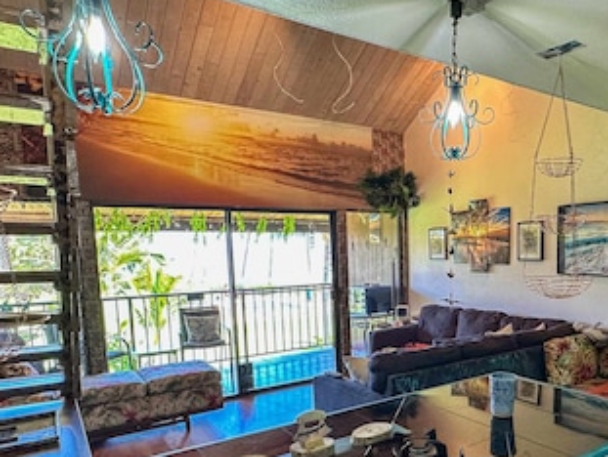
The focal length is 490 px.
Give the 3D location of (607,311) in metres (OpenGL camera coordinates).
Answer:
(2.68, -0.71, -3.76)

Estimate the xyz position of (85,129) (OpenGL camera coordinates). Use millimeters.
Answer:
(-1864, 828, -5342)

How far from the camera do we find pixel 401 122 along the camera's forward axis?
261 inches

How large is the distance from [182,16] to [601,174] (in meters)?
3.84

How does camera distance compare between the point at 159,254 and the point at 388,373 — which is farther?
the point at 159,254

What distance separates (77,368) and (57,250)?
1.54 feet

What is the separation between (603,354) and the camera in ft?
11.7

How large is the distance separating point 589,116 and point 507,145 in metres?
1.01

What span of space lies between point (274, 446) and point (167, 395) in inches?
120

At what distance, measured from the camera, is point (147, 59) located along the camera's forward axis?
5.32 m

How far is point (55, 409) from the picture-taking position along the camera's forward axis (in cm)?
219

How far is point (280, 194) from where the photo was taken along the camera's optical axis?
6.09 m

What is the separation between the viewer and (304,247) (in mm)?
6606

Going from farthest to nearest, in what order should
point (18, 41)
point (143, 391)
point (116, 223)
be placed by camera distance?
point (116, 223) → point (143, 391) → point (18, 41)

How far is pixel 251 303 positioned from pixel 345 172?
6.66 ft

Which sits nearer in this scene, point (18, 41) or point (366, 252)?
point (18, 41)

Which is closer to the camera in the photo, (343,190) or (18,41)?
(18,41)

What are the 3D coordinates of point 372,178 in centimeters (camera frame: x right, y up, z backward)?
(92, 60, -629)

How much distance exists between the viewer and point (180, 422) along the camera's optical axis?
4894 mm

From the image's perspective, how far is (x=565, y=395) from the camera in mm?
1960

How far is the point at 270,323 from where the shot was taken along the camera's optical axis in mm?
6585

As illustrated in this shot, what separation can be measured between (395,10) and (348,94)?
417 cm

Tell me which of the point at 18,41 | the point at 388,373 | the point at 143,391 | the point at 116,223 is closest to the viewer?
the point at 18,41
